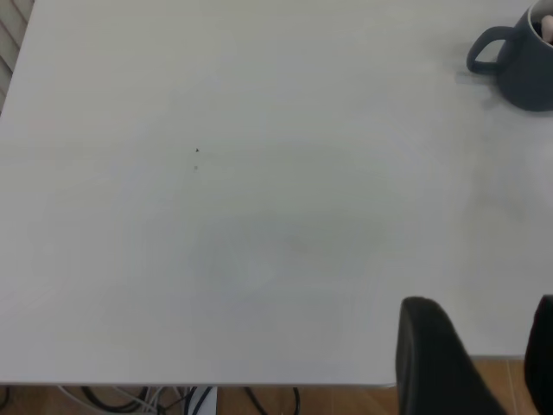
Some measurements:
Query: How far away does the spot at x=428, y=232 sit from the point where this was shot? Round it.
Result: Looks like 20 inches.
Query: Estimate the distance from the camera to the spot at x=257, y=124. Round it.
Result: Estimated at 22 inches.
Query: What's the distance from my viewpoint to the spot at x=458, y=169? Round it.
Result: 21 inches from the camera.
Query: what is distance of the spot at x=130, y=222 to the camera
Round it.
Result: About 20 inches from the camera.
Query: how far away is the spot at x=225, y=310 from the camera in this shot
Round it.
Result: The camera is 18 inches from the spot at x=225, y=310.
